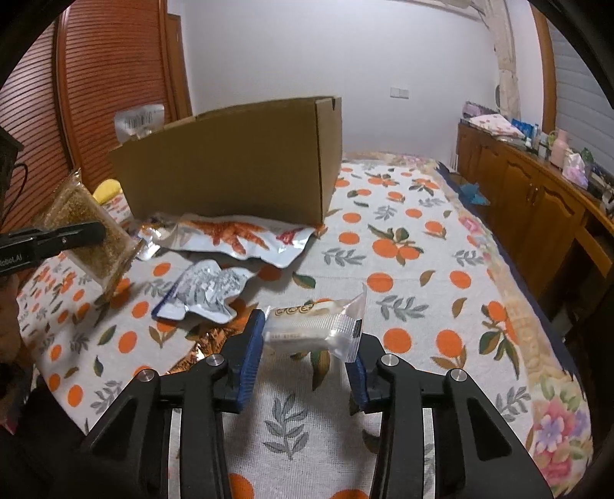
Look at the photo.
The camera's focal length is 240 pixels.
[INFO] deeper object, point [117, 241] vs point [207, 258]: point [207, 258]
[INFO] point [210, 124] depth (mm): 190
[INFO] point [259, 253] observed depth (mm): 184
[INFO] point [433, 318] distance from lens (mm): 143
